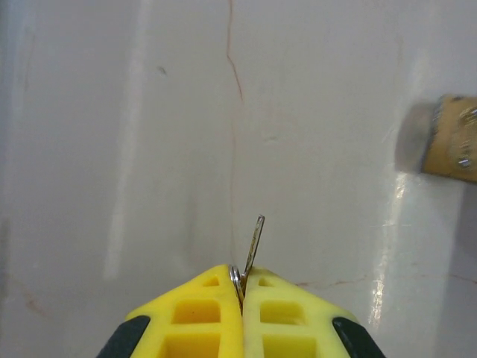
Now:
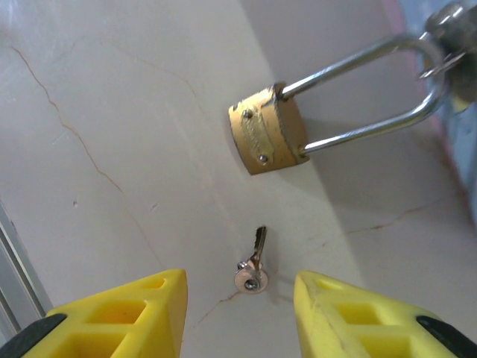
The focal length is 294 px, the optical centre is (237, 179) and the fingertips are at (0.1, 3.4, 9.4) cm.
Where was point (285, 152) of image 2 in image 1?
out of view
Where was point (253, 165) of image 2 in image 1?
[440, 164]
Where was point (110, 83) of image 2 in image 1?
out of view
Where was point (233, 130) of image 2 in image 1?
[442, 118]
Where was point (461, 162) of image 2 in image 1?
out of view
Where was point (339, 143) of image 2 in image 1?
out of view
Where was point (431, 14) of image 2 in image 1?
out of view
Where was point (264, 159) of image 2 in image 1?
[465, 164]
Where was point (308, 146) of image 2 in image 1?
out of view
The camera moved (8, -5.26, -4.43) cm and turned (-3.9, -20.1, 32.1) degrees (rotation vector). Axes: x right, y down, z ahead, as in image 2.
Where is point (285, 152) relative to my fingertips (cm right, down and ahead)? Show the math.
Match in image 1: out of view, so can't triangulate
Estimated depth ≈ 10.4 cm
Right of the camera = (x − centre x) × depth / focal length = (285 − 237) × 10.4 / 294 = 1.7 cm
Down from the camera = (y − centre y) × depth / focal length = (152 − 179) × 10.4 / 294 = -1.0 cm
From the fingertips = (right, down, depth) − fingertips = (1.7, -1.0, 10.4) − (0.1, 3.4, 9.4) = (1.6, -4.4, 1.0) cm
Between the fingers? no
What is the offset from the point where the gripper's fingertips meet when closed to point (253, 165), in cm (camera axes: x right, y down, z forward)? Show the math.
Match in image 1: (440, 164)
Lens distortion: small
Without the rotation = (440, 164) rotated by (3.9, 20.1, -32.1) degrees = (582, -52)
Parallax in x = 582 − 253 = 329 px
Pixels from centre = 582 − 237 = 345 px
Depth = (focal length × move right − pixels from centre × move ahead) / parallax = (294 × 8 − 345 × (-4.43)) / 329 = (2352 − (-1528.35)) / 329 = 3880.35 / 329 = 11.8 cm
Right of the camera = (x − centre x) × depth / focal length = (253 − 237) × 11.8 / 294 = 0.6 cm
Down from the camera = (y − centre y) × depth / focal length = (165 − 179) × 11.8 / 294 = -0.6 cm
From the fingertips = (right, down, depth) − fingertips = (0.6, -0.6, 11.8) − (0.1, 3.4, 9.4) = (0.5, -4.0, 2.4) cm
Between the fingers? no
